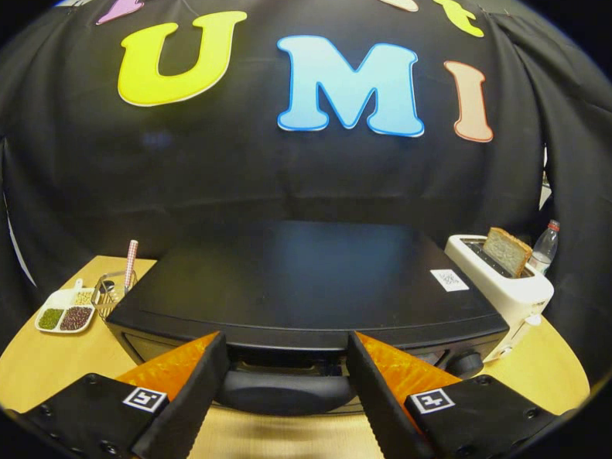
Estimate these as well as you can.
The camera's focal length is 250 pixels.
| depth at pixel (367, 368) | 10 centimeters |
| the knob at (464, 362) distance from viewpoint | 14 centimeters |
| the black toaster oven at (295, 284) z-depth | 20 centimeters |
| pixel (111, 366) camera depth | 22 centimeters |
